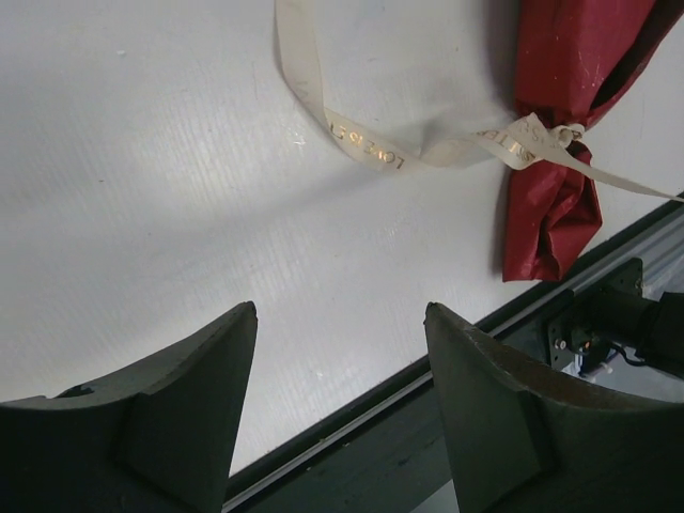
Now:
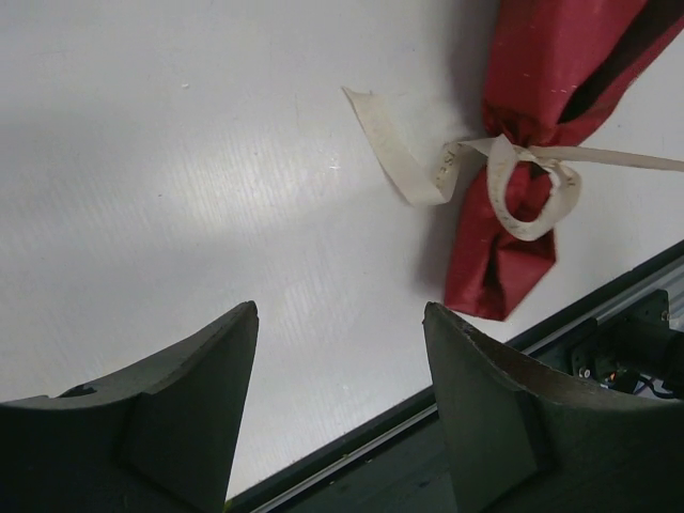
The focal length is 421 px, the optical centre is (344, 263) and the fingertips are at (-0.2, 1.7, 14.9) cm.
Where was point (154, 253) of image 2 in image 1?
[100, 246]
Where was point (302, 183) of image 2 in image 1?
[264, 161]
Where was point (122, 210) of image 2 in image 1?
[59, 198]
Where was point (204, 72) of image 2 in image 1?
[143, 35]
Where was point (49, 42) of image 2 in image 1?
out of view
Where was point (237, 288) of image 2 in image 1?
[197, 278]
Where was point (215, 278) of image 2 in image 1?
[171, 269]
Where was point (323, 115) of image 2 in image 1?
[284, 85]
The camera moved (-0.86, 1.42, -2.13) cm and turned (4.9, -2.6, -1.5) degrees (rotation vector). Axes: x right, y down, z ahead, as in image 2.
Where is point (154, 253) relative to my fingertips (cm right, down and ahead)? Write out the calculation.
Same point in image 1: (100, 246)
Lens distortion: small
Corrected for the turn = (100, 246) rotated by (-4.9, 2.6, 1.5) degrees = (125, 276)
Disparity in x = 125 - 154 = -29 px
Pixels from centre = 125 - 344 = -219 px
Depth = (focal length × move right - pixels from centre × move ahead) / disparity = (421 × (-0.86) - (-219) × (-2.13)) / (-29) = (-362.06 - 466.47) / (-29) = -828.53 / (-29) = 28.6 cm
Right of the camera = (x - centre x) × depth / focal length = (154 - 344) × 28.6 / 421 = -12.9 cm
Down from the camera = (y - centre y) × depth / focal length = (253 - 263) × 28.6 / 421 = -0.7 cm
From the fingertips = (right, down, depth) - fingertips = (-12.9, -0.7, 28.6) - (-0.2, 1.7, 14.9) = (-12.7, -2.4, 13.7) cm
Is that point where the fingertips would close? no
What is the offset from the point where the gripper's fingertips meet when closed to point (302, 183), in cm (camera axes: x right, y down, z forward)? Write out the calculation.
Same point in image 1: (264, 161)
Lens distortion: small
Corrected for the turn = (264, 161) rotated by (-4.9, 2.6, 1.5) degrees = (287, 197)
Disparity in x = 287 - 302 = -15 px
Pixels from centre = 287 - 344 = -57 px
Depth = (focal length × move right - pixels from centre × move ahead) / disparity = (421 × (-0.86) - (-57) × (-2.13)) / (-15) = (-362.06 - 121.41) / (-15) = -483.47 / (-15) = 32.2 cm
Right of the camera = (x - centre x) × depth / focal length = (302 - 344) × 32.2 / 421 = -3.2 cm
Down from the camera = (y - centre y) × depth / focal length = (183 - 263) × 32.2 / 421 = -6.1 cm
From the fingertips = (right, down, depth) - fingertips = (-3.2, -6.1, 32.2) - (-0.2, 1.7, 14.9) = (-3.0, -7.8, 17.3) cm
Is that point where the fingertips would close? no
